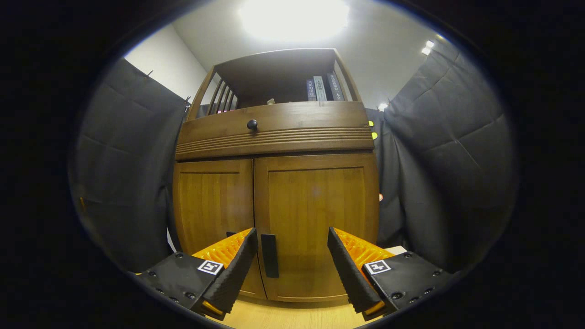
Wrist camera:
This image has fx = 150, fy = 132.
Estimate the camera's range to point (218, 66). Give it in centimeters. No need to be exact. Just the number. 49
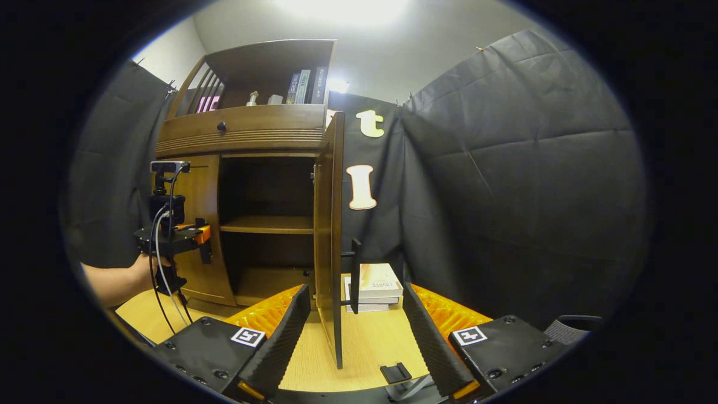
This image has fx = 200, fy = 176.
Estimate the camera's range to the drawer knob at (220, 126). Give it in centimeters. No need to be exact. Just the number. 39
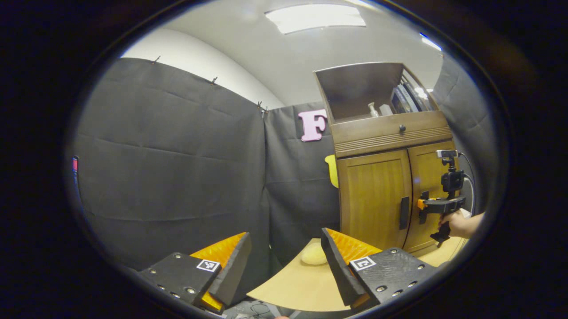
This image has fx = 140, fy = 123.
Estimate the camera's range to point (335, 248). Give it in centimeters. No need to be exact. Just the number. 9
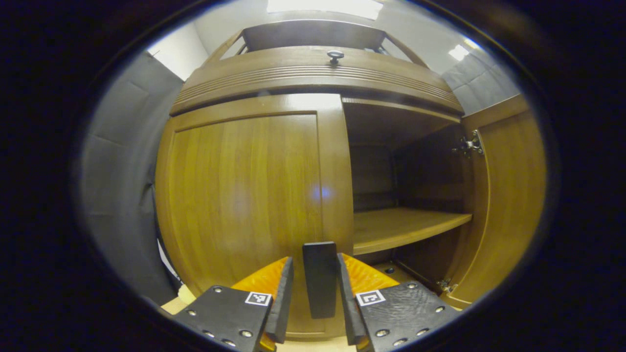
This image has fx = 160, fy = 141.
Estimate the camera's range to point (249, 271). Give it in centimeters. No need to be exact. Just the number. 17
